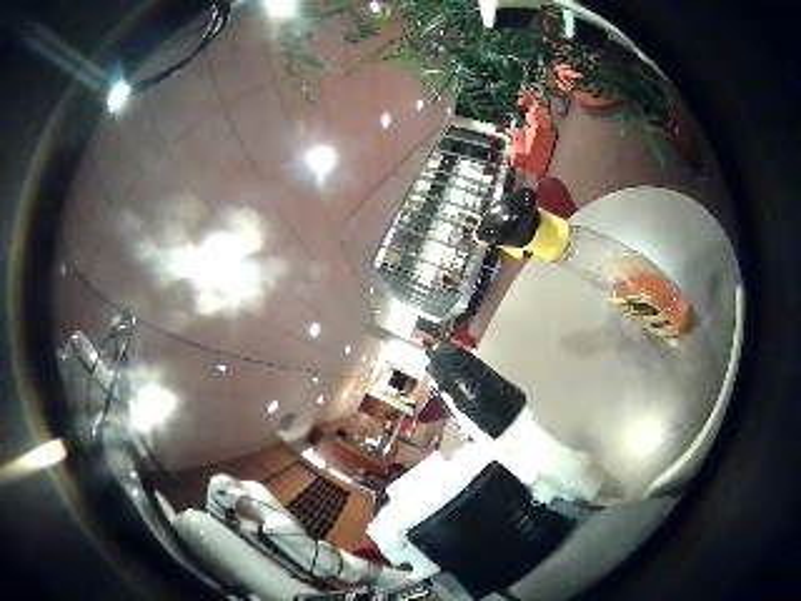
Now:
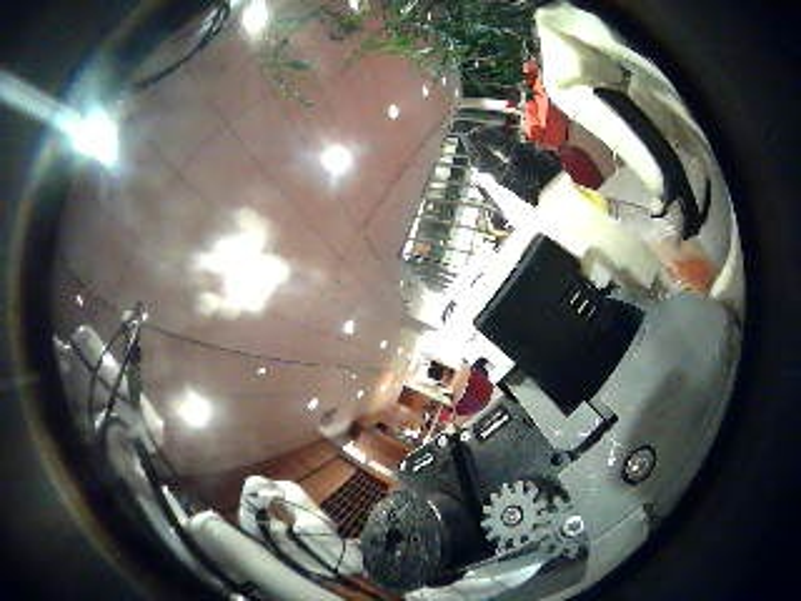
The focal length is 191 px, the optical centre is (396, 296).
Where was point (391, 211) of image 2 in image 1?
[369, 218]
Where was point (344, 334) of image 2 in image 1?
[309, 336]
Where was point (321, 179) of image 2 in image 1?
[305, 178]
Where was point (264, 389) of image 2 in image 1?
[226, 388]
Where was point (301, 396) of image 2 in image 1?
[261, 398]
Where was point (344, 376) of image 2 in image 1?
[305, 380]
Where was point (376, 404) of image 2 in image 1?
[337, 410]
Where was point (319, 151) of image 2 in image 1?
[307, 149]
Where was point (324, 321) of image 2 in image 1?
[291, 322]
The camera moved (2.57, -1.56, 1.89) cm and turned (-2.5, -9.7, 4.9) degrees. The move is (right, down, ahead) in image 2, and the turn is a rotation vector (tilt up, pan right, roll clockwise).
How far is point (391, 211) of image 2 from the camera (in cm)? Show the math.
In image 1: (369, 218)
Lens distortion: small
Without the rotation = (369, 218) rotated by (2.5, 9.7, -4.9) degrees = (394, 210)
Shift in x = 394 - 391 = 3 px, too small to triangulate
Depth ≈ 363.4 cm
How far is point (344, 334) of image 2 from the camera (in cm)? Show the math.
In image 1: (309, 336)
Lens distortion: small
Without the rotation = (309, 336) rotated by (2.5, 9.7, -4.9) degrees = (349, 331)
Shift in x = 349 - 344 = 5 px, too small to triangulate
Depth ≈ 363.2 cm
